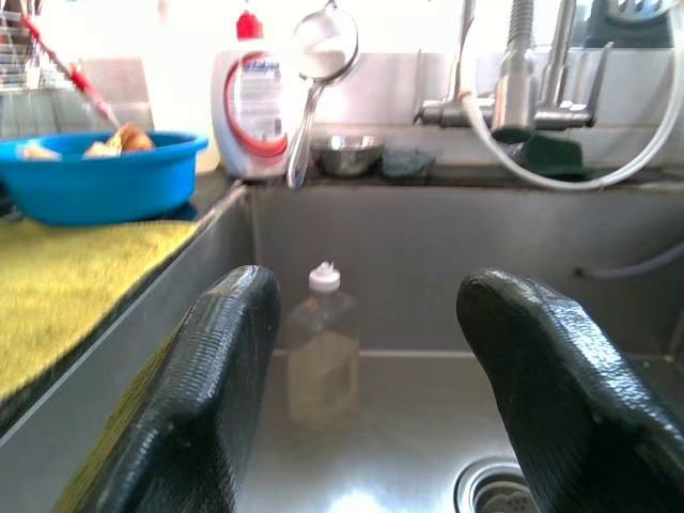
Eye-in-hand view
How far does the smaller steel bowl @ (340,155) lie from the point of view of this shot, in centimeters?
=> ~45.6 centimeters.
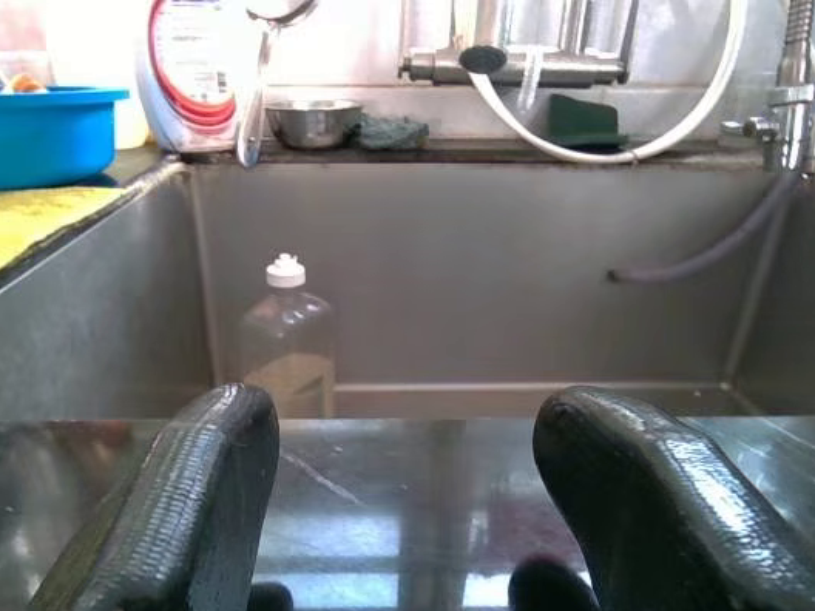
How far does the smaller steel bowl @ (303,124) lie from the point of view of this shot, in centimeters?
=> ~50.8 centimeters.
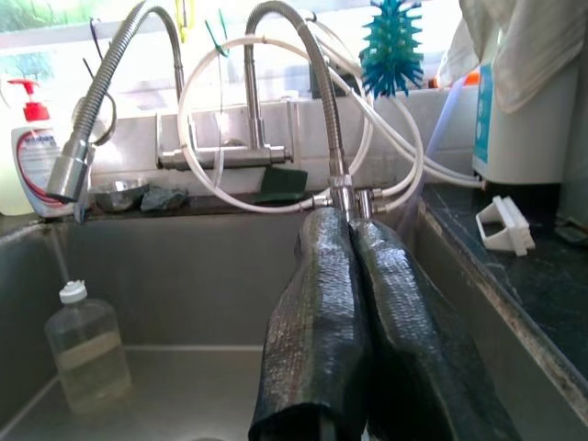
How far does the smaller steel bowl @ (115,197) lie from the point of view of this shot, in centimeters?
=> ~52.3 centimeters.
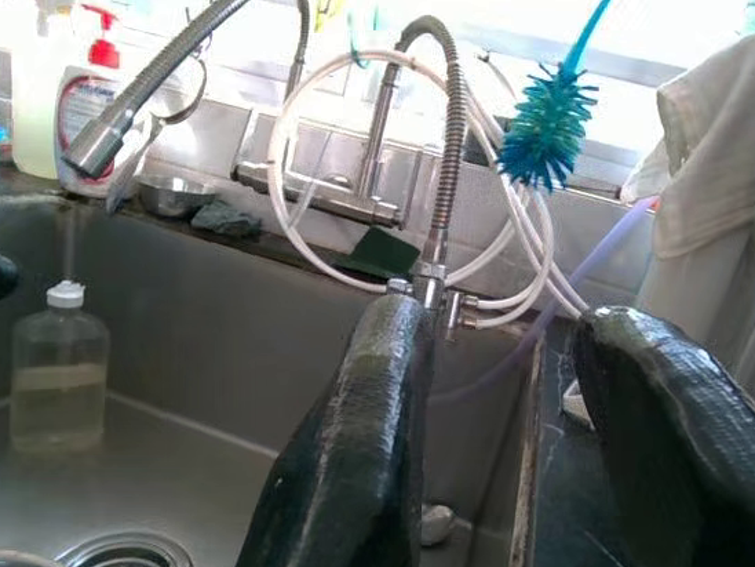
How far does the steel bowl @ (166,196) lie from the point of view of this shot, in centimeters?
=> ~58.2 centimeters.
